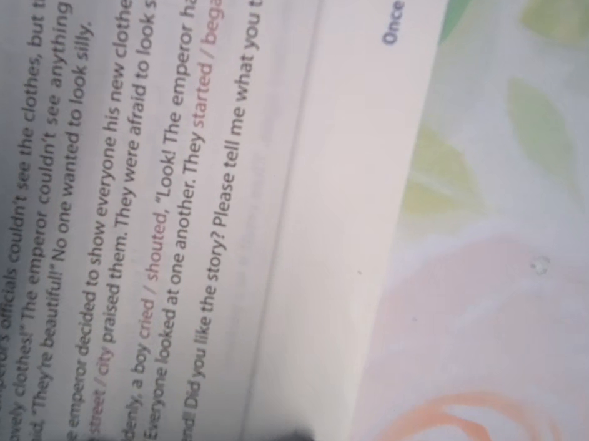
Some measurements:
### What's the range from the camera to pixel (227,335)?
It's roughly 3.6 inches from the lens.

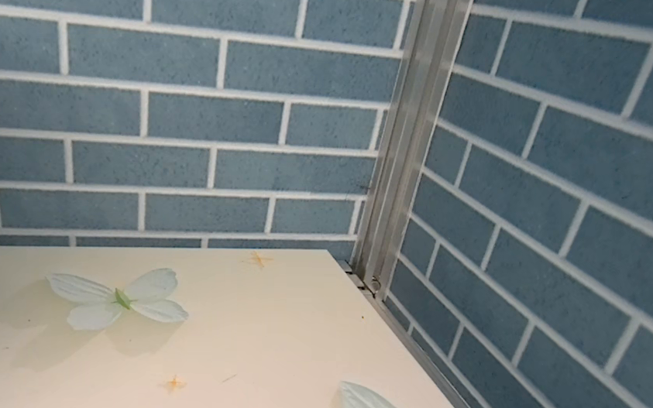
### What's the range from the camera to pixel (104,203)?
It's roughly 17.7 inches from the lens.

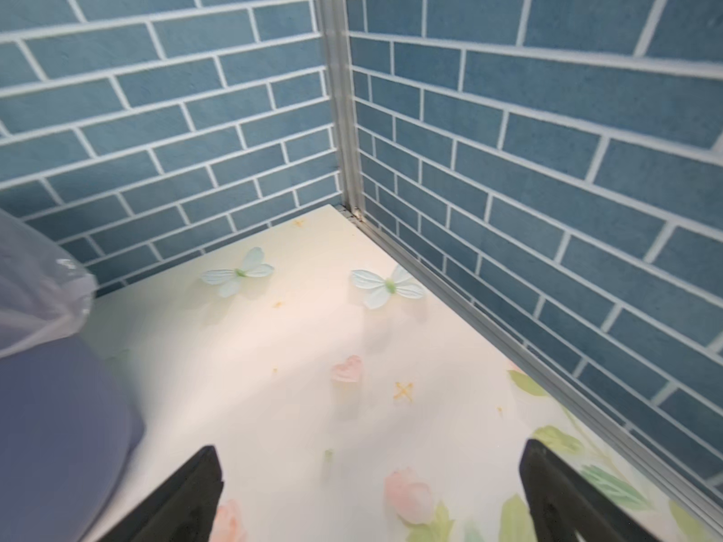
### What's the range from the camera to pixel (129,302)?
It's roughly 18.2 inches from the lens.

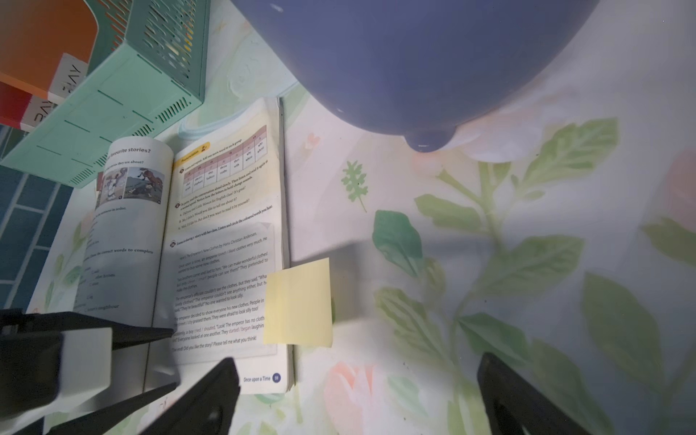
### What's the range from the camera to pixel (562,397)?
It's roughly 4.7 inches from the lens.

